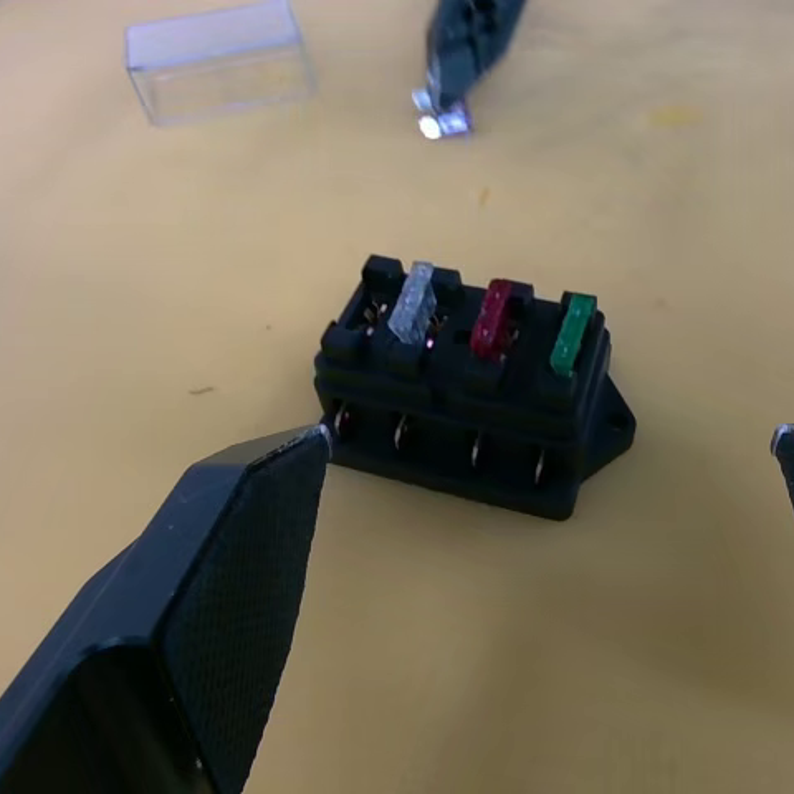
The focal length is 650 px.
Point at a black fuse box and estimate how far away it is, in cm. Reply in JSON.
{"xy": [449, 412], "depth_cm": 13.8}
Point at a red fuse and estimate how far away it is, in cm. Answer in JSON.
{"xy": [488, 339], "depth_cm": 13.1}
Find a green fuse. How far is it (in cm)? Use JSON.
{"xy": [581, 306], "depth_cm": 13.5}
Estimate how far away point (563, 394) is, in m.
0.128
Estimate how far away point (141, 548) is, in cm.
6.3
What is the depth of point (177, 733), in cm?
6.0
